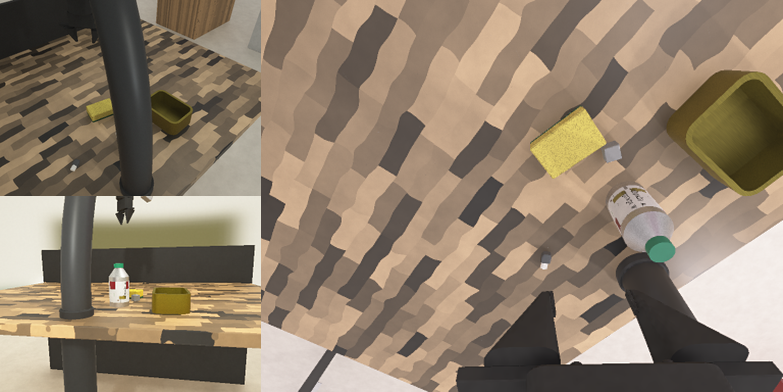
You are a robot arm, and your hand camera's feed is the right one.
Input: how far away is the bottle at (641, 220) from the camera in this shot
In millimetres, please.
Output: 334 mm
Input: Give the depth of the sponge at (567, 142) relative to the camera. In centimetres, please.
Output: 36.1 cm
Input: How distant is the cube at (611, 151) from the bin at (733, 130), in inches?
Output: 6.9 in
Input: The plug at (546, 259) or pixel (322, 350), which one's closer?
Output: The plug at (546, 259)
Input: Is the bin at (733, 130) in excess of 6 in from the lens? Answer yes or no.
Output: Yes
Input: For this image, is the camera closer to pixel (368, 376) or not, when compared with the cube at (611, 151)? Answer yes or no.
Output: No
